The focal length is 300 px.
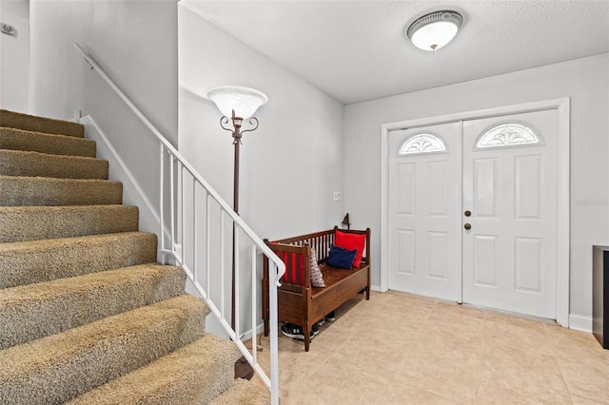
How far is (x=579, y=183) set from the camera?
2.74 metres

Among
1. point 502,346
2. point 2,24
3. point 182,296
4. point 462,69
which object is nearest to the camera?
point 182,296

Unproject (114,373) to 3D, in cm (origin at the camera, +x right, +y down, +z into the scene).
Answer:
(-83, 75, 130)

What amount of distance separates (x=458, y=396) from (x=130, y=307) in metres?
1.95

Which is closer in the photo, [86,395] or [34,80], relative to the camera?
[86,395]

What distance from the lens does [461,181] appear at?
11.0ft

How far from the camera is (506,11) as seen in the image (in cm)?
206

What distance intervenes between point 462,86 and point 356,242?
209 centimetres

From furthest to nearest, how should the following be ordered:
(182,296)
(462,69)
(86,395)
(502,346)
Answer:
(462,69) > (502,346) > (182,296) > (86,395)

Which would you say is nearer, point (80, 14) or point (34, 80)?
point (80, 14)

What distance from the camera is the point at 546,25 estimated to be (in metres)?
2.22

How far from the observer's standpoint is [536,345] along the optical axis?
2.40 m

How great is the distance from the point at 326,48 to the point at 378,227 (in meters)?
2.18

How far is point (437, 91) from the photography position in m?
3.44

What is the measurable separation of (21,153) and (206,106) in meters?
1.26

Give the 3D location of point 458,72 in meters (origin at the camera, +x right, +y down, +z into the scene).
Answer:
(1.57, -1.32, 3.04)

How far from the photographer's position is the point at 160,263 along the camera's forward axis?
202cm

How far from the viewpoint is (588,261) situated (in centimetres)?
271

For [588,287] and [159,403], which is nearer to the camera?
[159,403]

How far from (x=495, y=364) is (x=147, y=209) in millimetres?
2725

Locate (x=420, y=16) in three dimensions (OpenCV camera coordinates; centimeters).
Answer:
(81, -131, 210)

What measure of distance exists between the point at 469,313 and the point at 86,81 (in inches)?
171

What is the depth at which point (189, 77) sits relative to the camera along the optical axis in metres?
2.09
